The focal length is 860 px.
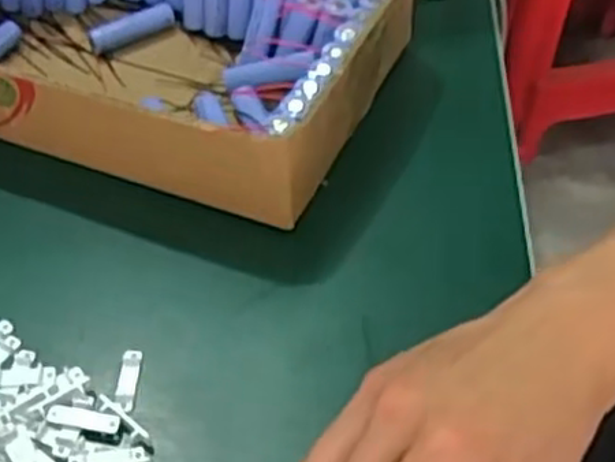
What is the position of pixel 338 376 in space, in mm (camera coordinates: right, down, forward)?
(15, 76, 459)

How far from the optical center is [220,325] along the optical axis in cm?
47.9

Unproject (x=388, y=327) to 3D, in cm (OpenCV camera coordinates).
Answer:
(4.4, 5.4, 49.4)

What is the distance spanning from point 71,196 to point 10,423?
0.555 feet

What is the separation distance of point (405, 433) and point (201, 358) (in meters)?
0.178

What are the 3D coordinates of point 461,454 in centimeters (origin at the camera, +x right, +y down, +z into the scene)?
(5.1, 7.6, 30.4)

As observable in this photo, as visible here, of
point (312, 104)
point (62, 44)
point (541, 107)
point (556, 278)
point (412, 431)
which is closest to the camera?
point (412, 431)

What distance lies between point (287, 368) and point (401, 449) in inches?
6.24

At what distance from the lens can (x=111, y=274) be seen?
496mm

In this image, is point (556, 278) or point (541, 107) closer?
point (556, 278)

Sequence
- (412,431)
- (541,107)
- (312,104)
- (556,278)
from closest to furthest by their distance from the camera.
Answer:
(412,431) < (556,278) < (312,104) < (541,107)

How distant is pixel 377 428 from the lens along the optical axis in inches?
12.64

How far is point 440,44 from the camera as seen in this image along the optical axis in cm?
66.7

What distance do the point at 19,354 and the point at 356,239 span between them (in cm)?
20.6

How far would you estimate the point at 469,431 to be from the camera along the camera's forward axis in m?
0.308

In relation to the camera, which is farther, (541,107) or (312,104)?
(541,107)

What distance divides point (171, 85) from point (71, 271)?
0.559ft

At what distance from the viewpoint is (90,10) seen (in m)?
0.661

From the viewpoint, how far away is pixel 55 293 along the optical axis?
0.483 meters

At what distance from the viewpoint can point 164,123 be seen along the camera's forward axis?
18.72 inches

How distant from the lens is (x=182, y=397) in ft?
1.467

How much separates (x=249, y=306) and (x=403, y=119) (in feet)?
0.655
